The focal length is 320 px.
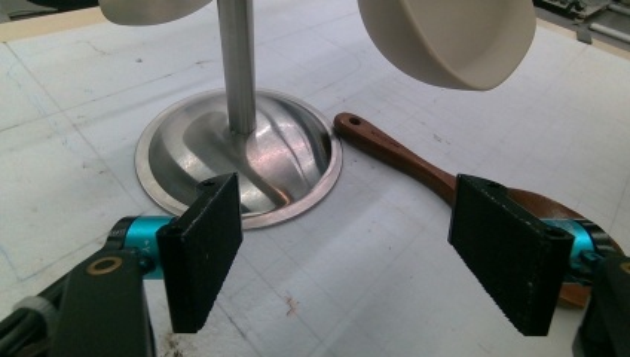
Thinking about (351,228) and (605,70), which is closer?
(351,228)

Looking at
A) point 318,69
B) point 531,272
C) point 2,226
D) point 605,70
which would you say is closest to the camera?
point 531,272

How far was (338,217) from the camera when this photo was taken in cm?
21.1

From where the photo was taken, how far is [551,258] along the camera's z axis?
67 mm

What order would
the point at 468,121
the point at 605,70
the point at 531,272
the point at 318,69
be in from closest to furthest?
the point at 531,272 → the point at 468,121 → the point at 318,69 → the point at 605,70

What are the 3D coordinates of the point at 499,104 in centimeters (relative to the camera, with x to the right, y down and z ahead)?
(18.8, -7.5, 32.7)

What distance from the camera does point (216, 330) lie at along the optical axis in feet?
0.52

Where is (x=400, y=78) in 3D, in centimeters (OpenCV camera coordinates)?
(8.9, -10.5, 33.7)

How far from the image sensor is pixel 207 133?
0.801 feet

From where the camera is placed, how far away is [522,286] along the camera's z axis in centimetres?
7.2

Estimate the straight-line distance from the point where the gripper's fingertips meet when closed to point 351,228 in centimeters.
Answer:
9.7

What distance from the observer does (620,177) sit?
0.27 m

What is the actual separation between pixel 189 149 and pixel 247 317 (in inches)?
5.02

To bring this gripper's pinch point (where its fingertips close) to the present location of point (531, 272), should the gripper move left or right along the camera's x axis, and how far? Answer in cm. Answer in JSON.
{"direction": "right", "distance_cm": 3.8}

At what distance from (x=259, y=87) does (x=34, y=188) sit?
0.595ft

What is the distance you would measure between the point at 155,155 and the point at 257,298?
0.13m

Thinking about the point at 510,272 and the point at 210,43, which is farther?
the point at 210,43

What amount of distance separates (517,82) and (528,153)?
0.423 ft

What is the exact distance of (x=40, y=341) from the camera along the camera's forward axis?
0.06 m

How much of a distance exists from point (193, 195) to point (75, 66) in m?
0.20

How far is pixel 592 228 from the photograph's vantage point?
0.08 metres

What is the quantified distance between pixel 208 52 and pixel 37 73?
144 millimetres

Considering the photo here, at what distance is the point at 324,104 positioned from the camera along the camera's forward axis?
0.29 metres

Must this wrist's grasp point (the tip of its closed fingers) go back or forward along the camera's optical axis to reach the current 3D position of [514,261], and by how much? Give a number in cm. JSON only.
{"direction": "back", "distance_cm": 3.9}

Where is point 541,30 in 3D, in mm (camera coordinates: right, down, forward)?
(339, -221, 479)

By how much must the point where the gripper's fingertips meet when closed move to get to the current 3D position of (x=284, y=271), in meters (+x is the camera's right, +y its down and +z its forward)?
(-0.027, 0.045, 0.069)

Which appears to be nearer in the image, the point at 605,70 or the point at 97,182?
the point at 97,182
